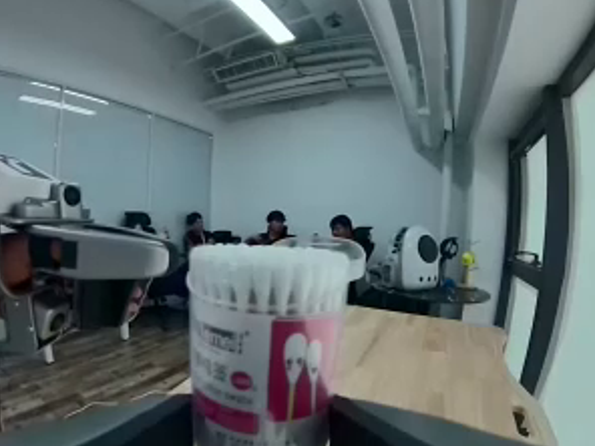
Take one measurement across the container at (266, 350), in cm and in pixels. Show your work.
True size ≈ 4.3 cm
Opposite edges: (189, 360), (336, 360)
Apparent size = 336 − 189 = 147 px
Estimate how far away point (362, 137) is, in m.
3.46
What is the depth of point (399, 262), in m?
1.84
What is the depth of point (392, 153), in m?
3.30
